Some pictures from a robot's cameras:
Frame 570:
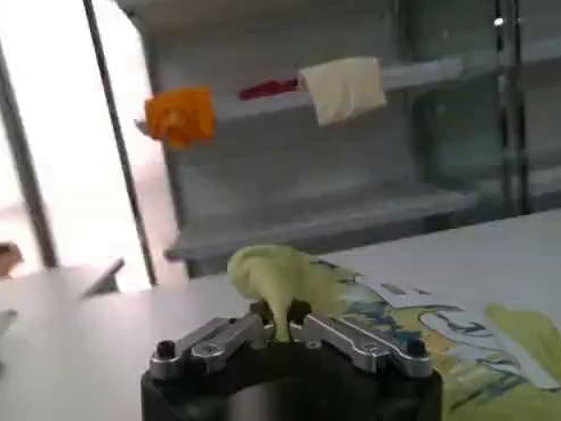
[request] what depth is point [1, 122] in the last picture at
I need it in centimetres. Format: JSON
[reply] {"estimate_cm": 150}
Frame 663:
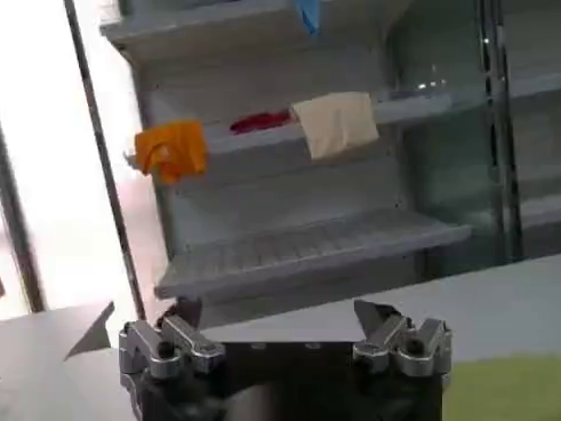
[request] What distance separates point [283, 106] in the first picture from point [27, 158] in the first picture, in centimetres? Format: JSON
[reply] {"estimate_cm": 123}
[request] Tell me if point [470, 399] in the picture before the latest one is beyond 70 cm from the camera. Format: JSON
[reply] {"estimate": false}
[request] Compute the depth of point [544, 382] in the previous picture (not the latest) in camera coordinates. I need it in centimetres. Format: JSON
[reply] {"estimate_cm": 28}
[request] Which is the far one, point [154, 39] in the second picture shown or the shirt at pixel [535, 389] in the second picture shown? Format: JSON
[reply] {"estimate": "point [154, 39] in the second picture shown"}
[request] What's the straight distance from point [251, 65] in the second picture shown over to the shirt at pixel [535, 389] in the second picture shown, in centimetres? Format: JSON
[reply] {"estimate_cm": 127}
